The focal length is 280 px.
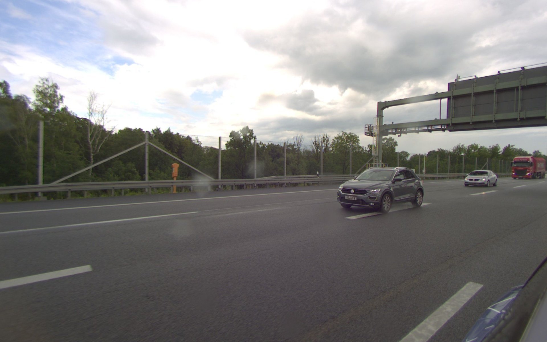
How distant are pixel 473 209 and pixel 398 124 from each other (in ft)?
93.6

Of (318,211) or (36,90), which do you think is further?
(36,90)

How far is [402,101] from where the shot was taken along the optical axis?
3615 cm

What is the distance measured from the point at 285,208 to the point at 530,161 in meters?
60.1

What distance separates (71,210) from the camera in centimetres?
972

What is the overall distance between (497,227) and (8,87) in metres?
58.0

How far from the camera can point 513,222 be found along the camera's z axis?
7846 millimetres

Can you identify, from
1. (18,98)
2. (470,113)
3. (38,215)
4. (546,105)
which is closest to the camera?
(38,215)

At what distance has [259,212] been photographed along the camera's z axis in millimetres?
9366

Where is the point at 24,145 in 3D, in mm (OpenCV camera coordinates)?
(-33947, -2973, 39165)

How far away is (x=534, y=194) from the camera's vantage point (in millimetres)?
16226

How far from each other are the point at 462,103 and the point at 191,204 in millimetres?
33304

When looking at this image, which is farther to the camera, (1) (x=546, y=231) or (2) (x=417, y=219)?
(2) (x=417, y=219)

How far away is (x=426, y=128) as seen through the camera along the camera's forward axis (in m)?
34.8

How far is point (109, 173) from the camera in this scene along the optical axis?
39.5 meters

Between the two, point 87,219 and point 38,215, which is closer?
point 87,219

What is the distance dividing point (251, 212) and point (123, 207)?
487 centimetres

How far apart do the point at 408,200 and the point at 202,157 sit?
2233 inches

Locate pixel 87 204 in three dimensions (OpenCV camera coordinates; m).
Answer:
(-7.16, 1.40, 11.13)

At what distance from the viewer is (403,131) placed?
37061mm

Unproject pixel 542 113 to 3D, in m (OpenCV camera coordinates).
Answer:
(25.35, -4.81, 26.25)

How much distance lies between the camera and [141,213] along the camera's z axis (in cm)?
885

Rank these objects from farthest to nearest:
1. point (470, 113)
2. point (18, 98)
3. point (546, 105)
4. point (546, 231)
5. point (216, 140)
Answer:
point (18, 98) → point (470, 113) → point (546, 105) → point (216, 140) → point (546, 231)
